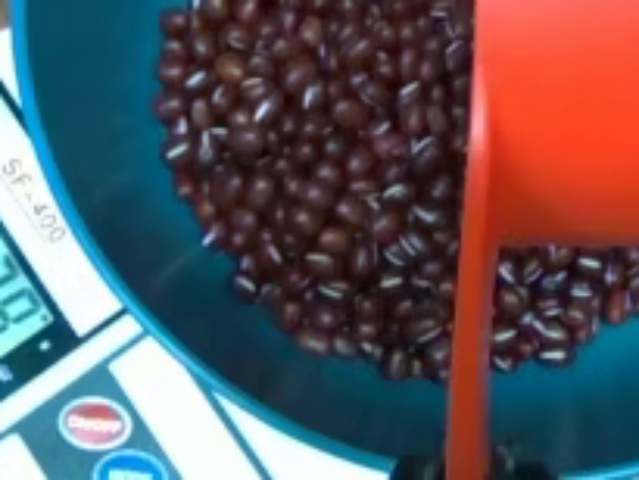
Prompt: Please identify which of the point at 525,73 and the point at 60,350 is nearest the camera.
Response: point at 525,73

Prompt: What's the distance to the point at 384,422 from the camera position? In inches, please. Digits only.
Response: 7.2

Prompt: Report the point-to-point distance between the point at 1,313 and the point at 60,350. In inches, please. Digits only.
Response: 0.7

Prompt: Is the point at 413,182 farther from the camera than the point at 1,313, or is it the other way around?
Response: point at 1,313

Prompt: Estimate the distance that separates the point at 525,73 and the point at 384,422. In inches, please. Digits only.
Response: 4.1

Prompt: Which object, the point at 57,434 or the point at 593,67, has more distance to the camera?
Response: point at 57,434

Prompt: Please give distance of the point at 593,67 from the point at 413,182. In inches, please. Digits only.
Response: 4.7

